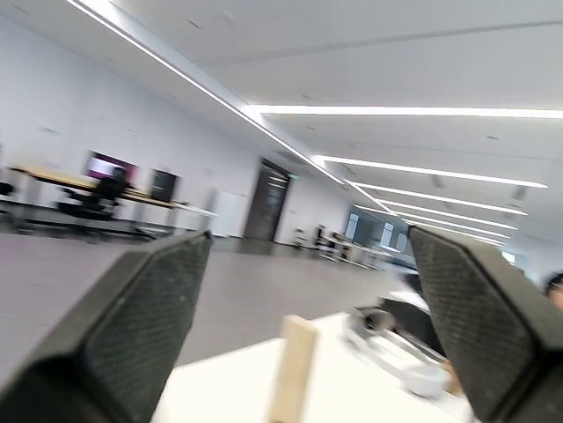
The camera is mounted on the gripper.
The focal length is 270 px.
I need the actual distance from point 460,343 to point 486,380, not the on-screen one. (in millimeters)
I get 10 millimeters.

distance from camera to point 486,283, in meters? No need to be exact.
It's 0.06 meters away.

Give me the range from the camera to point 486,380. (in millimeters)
61 millimeters, roughly.

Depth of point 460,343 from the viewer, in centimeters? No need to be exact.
7 centimeters, roughly.

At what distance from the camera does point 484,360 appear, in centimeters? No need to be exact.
Its depth is about 6 centimeters.

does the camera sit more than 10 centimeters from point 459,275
nope

